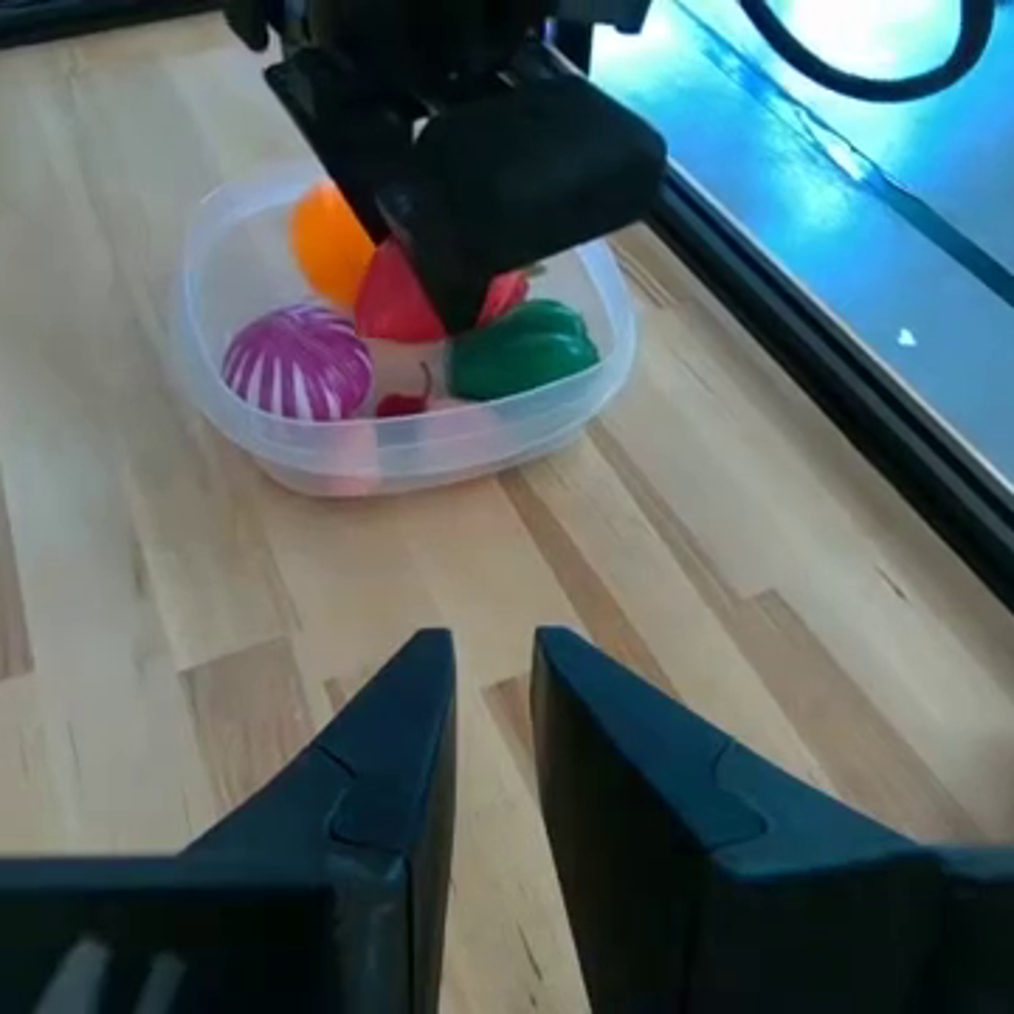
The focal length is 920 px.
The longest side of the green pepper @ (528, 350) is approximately 55 mm.
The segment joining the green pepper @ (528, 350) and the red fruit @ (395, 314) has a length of 52 mm.
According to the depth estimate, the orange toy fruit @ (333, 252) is 375 mm from the camera.
